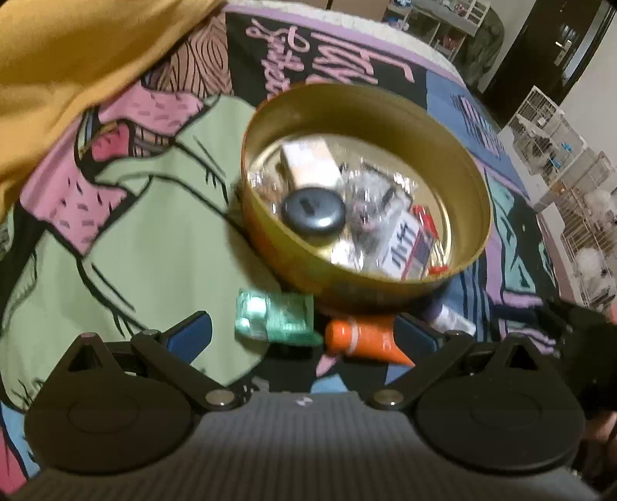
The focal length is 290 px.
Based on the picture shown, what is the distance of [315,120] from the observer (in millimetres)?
354

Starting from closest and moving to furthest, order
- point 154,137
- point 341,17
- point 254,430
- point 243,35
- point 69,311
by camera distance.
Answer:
point 254,430 < point 69,311 < point 154,137 < point 243,35 < point 341,17

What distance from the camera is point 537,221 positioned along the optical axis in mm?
417

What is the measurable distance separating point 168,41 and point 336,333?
0.535 meters

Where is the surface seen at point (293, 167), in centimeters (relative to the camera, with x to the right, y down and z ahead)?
(-1.2, -8.3, 29.5)

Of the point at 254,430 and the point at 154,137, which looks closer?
the point at 254,430

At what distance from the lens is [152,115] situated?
0.326 m

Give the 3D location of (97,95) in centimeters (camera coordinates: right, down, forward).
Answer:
(-29.9, -21.7, 28.9)

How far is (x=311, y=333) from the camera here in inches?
9.38

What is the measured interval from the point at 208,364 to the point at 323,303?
0.382ft

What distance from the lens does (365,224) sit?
0.264 m

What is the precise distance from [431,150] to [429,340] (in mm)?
324

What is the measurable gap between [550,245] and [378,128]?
1423 mm

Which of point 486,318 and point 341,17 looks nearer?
point 486,318

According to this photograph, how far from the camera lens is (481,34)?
1.717 meters

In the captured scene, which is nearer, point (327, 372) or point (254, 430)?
point (254, 430)

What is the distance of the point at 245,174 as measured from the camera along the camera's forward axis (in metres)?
0.222

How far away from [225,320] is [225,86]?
1.144ft

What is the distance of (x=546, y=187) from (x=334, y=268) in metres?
1.738

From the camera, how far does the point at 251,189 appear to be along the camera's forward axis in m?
0.215

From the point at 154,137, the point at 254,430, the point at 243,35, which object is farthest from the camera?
the point at 243,35

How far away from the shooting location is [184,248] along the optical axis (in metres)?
0.251

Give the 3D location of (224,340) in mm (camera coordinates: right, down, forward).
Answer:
(-68, 78, 225)
